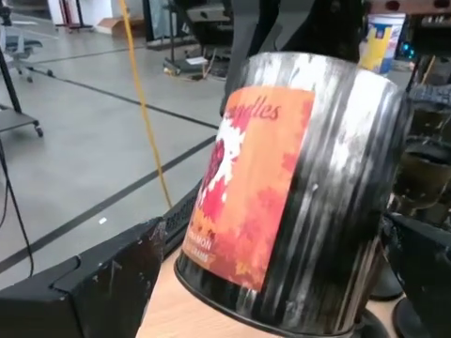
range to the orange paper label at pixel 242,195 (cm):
9.6
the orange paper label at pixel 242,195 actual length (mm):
63
